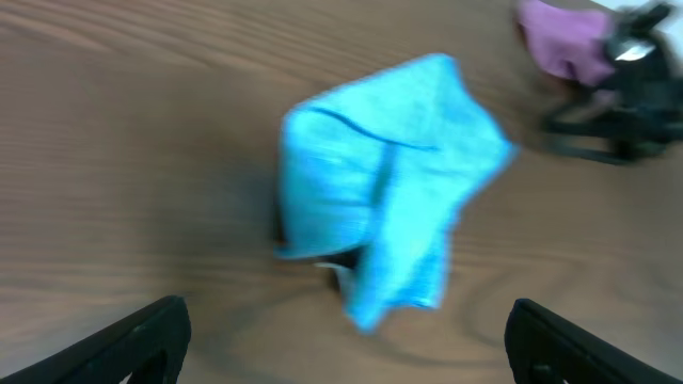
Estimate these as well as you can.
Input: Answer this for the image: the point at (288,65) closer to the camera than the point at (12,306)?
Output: no
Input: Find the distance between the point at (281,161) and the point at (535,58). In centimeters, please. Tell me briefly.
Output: The point at (535,58) lies at a distance from the point at (281,161) of about 45.4 centimeters.
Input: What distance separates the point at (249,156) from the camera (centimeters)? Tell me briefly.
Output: The point at (249,156) appears at a camera distance of 27.4 centimeters.
